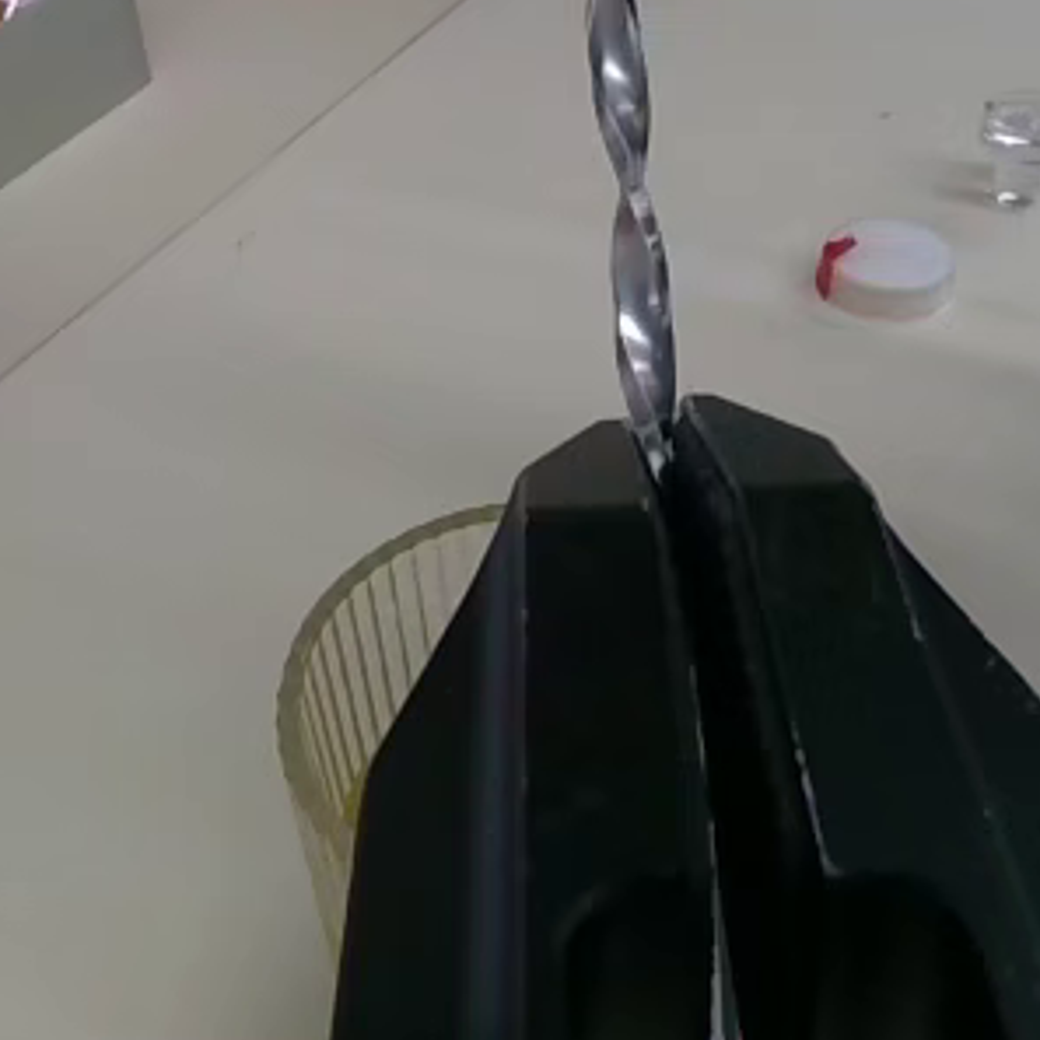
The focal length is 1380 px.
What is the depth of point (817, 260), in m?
0.41
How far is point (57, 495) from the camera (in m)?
0.35
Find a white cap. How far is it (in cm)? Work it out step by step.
Location: (880, 267)
Endpoints: (817, 267), (954, 267)
Span in pixels = 954 - 817 = 137 px
Actual span ~ 3.9 cm
Depth = focal length * actual span / span in pixels = 1380 * 3.9 / 137 = 39.3 cm
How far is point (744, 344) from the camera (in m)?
0.38
